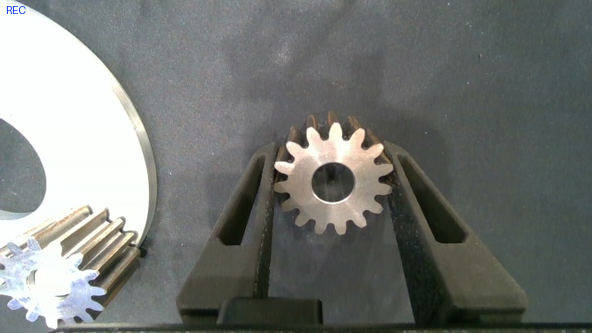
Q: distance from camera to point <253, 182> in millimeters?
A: 101mm
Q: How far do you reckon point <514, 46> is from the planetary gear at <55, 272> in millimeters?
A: 189mm
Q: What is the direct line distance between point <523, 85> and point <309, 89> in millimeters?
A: 82mm
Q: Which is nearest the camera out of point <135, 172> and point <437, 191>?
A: point <437, 191>
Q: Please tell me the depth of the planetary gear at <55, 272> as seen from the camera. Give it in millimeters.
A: 111mm
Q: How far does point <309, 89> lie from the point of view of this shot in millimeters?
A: 117mm
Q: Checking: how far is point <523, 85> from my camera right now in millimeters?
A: 114mm
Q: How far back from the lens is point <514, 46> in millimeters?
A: 110mm
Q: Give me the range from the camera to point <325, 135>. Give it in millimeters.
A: 107mm
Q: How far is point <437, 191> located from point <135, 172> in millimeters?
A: 116mm
